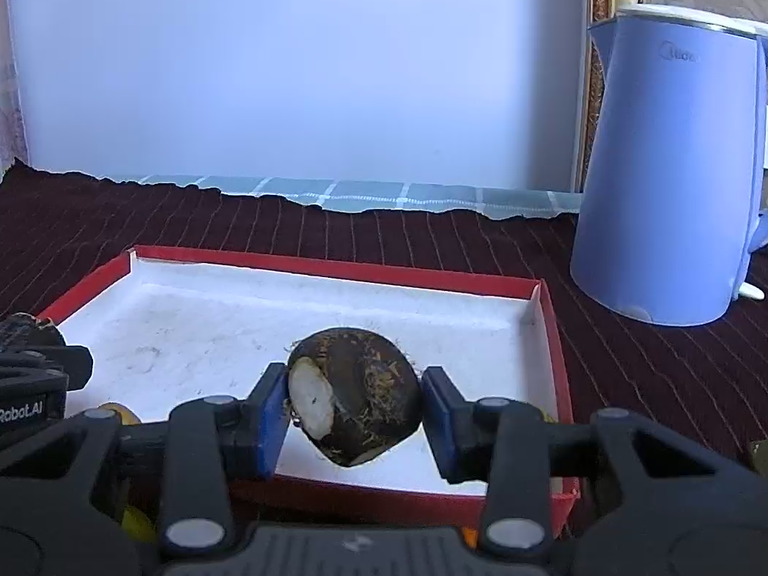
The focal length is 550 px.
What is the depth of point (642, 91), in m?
0.340
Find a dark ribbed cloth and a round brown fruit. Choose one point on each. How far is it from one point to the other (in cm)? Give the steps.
Dark ribbed cloth: pixel (767, 368), depth ≈ 29.6 cm
Round brown fruit: pixel (352, 385), depth ≈ 12.0 cm
Offset in the image plane ≈ 29.5 cm
Depth offset = 29.6 - 12.0 = 17.6 cm
Straight-line distance = √(offset in the image plane² + depth offset²) = √(29.5² + 17.6²) = 34.4 cm
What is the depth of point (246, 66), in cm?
92.0
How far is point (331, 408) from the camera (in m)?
0.118
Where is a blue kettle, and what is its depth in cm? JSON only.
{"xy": [673, 220], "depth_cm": 34.7}
